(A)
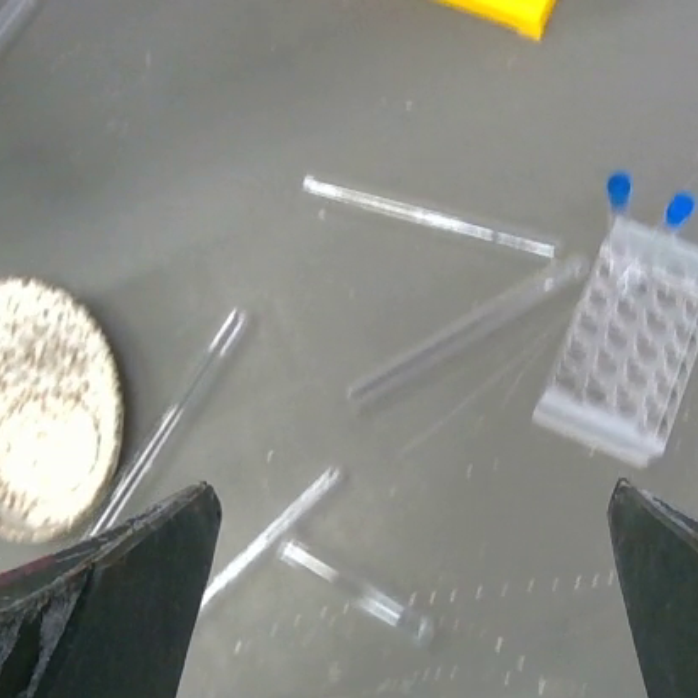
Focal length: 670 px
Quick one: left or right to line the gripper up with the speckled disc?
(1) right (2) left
2
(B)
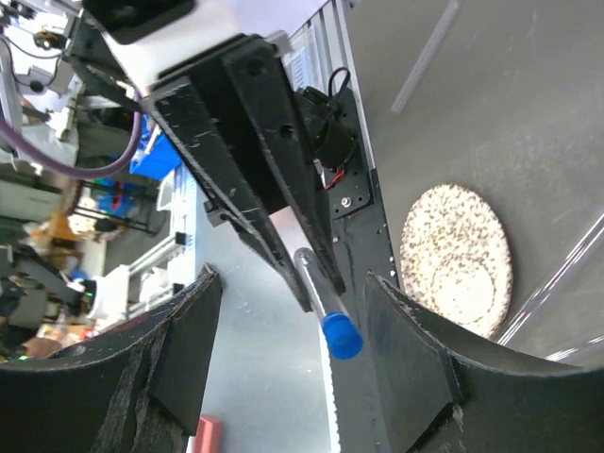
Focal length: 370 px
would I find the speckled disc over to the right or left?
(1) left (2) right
2
